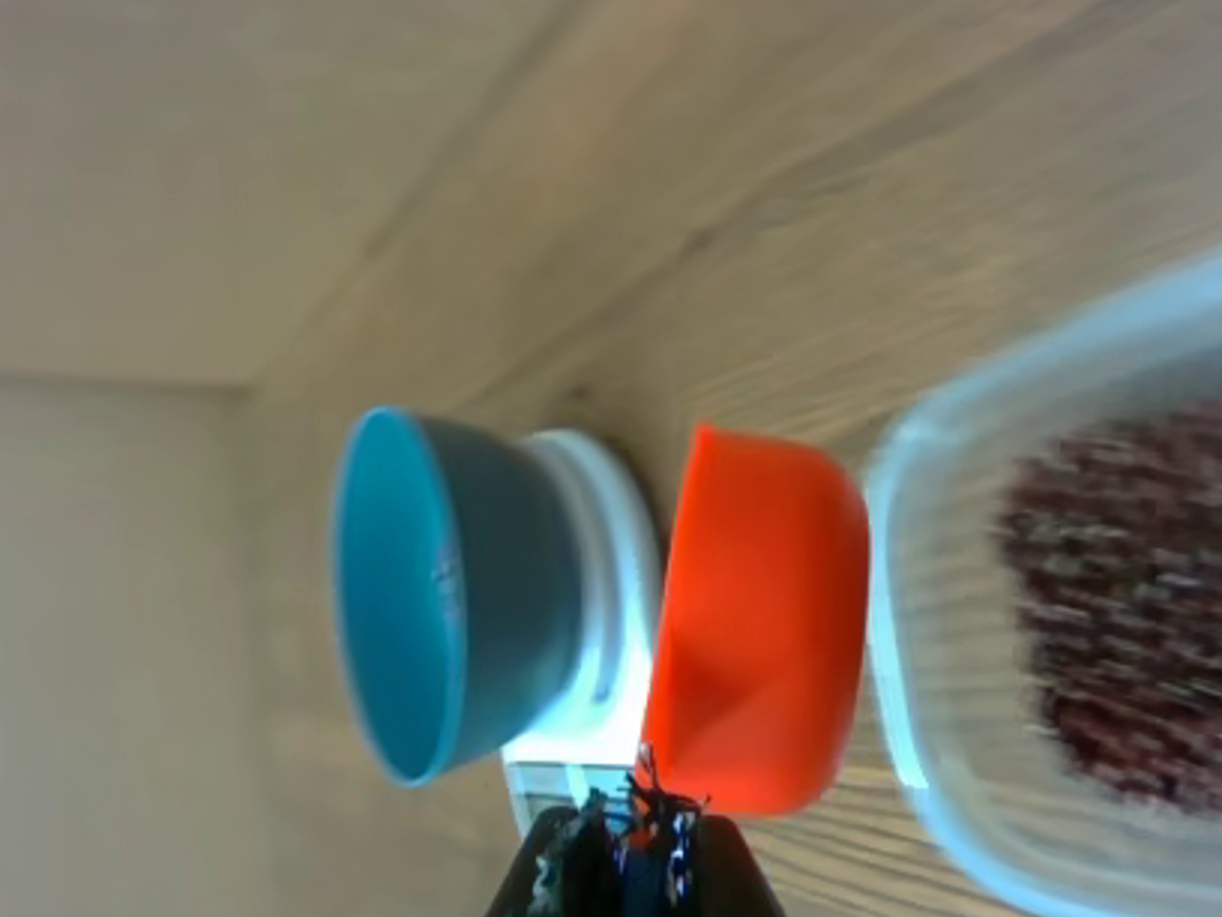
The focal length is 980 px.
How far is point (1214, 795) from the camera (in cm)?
20.4
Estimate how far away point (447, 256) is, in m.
0.629
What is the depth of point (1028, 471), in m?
0.234
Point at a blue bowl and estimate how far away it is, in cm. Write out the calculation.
Location: (453, 558)
Edges: (456, 424), (456, 765)
Size in pixels = 765 - 424 = 341 px
Physical size ≈ 13.8 cm
Distance = focal length · physical size / size in pixels = 980 · 13.8 / 341 = 39.7 cm
